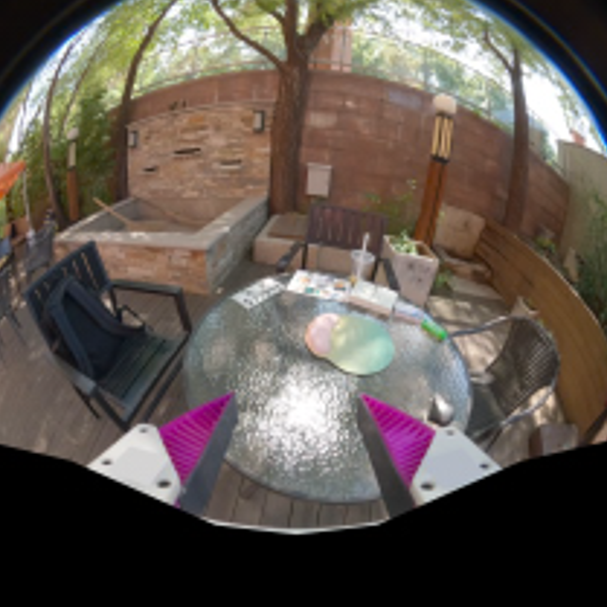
Calculate the distance from point (x=393, y=225) to point (x=271, y=254). (Unit: metres) Roughly is fine. Digits only.

2.0

Give the pixel coordinates of a brick wall.

(x=349, y=126)

Do you have the tree trunk in sight? Return a boolean.

True

Point to a pale flat mat, then give the depth in metres.

(x=358, y=344), 0.7 metres

